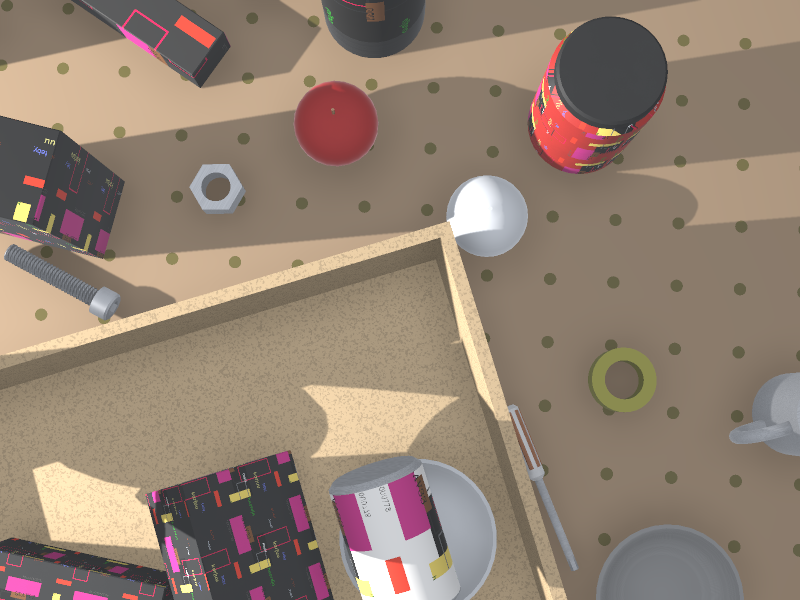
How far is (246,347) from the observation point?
2.885 feet

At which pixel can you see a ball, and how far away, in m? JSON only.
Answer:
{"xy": [487, 215], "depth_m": 0.826}

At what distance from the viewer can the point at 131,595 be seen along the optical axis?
0.800 meters

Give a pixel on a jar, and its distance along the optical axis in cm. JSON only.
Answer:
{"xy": [597, 94], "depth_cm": 74.7}

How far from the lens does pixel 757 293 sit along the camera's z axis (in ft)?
2.905

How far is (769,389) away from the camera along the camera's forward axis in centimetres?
85.3

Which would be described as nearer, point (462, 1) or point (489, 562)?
point (489, 562)

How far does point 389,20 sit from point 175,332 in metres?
0.303

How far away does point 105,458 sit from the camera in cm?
87.1

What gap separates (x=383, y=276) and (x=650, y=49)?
0.285 meters

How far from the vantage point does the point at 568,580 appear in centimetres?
86.2

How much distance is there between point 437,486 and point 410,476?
0.092 meters

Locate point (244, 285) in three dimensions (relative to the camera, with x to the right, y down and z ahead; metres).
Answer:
(-0.114, -0.011, 0.767)

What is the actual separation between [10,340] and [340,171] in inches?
12.34

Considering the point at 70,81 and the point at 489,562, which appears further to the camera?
the point at 70,81

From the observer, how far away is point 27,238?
87.2 centimetres

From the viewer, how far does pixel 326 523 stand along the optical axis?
865 millimetres

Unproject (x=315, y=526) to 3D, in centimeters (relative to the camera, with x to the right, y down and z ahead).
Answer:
(-7.0, 18.7, 86.4)

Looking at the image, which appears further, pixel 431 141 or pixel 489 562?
pixel 431 141
